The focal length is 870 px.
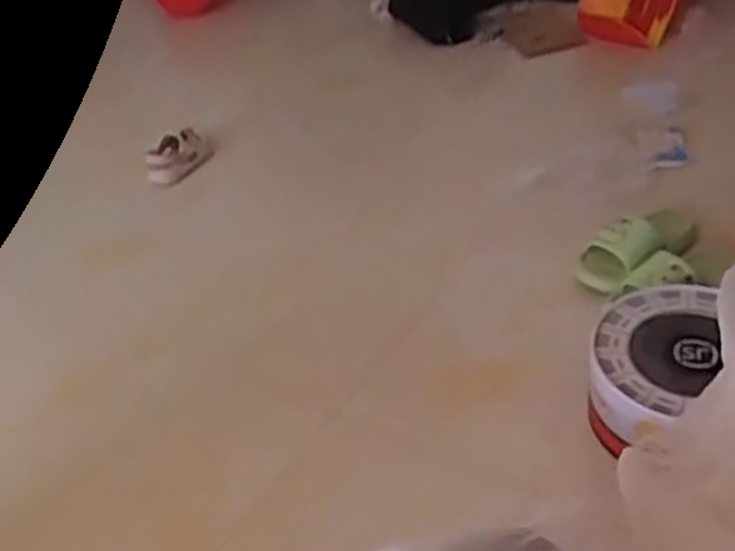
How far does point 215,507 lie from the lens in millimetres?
1806

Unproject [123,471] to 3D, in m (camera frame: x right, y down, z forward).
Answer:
(-0.533, 0.428, 1.920)

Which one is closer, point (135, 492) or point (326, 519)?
point (326, 519)

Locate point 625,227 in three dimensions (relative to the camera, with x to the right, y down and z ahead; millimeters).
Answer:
(427, -80, 1433)

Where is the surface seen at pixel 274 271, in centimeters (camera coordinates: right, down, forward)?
(-21.8, -1.0, 206.0)

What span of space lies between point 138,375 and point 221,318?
0.225 metres

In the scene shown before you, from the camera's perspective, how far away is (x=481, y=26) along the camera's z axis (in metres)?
2.306

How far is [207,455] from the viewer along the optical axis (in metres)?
1.823

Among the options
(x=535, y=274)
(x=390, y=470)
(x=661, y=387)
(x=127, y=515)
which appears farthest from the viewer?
(x=127, y=515)

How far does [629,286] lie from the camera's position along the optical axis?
4.336ft

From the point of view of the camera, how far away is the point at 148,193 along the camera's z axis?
204.4 cm

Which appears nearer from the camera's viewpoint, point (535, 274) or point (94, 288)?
point (535, 274)

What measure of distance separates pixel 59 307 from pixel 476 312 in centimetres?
99.7

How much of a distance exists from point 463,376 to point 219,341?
70.8cm

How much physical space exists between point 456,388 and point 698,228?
0.547 m

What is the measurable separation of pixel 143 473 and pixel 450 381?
0.760m

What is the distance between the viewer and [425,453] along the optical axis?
158.4cm

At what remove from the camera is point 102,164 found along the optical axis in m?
2.012

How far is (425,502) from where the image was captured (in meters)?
1.618

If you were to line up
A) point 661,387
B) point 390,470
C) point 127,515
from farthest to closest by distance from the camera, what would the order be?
point 127,515 > point 390,470 > point 661,387

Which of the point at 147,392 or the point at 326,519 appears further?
the point at 147,392

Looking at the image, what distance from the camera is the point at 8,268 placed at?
193.5 centimetres

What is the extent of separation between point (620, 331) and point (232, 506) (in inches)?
37.62
